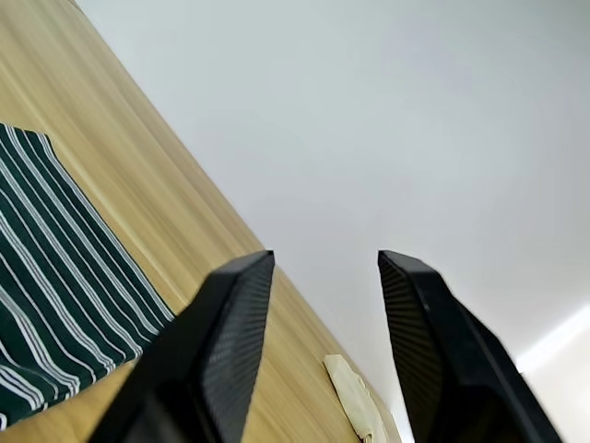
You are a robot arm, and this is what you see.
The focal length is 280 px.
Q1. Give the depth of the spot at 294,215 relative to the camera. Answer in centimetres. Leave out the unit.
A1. 69.1

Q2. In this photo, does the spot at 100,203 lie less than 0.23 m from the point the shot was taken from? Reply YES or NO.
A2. NO

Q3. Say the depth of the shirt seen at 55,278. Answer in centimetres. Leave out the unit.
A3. 20.6

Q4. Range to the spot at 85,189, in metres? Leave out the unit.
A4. 0.297

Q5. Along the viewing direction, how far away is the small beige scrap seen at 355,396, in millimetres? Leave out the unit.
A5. 509

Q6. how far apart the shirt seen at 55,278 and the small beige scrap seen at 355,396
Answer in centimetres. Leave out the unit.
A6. 48.8

